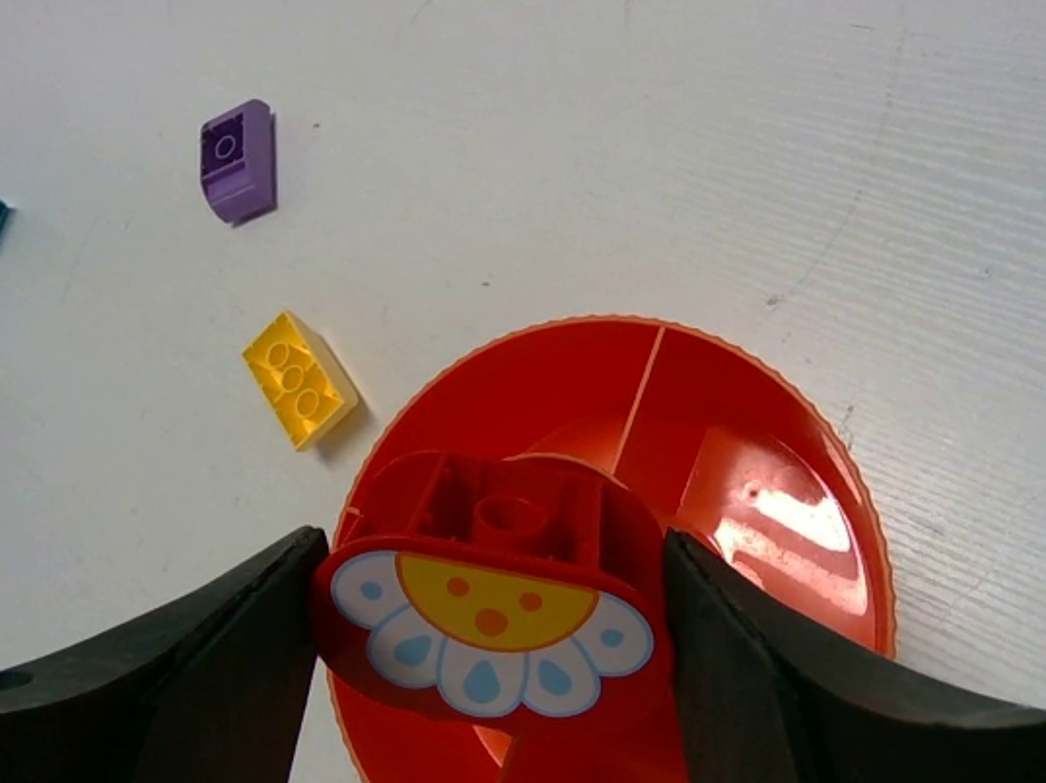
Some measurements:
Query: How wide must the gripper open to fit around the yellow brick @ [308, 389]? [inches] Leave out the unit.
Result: 1.4
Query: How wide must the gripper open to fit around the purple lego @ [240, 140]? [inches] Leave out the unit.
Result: 1.6
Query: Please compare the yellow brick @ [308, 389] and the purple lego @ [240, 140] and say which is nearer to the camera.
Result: yellow brick
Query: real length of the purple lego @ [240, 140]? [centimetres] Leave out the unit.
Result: 6.0
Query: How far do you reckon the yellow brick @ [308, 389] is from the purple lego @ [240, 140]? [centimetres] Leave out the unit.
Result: 15.9
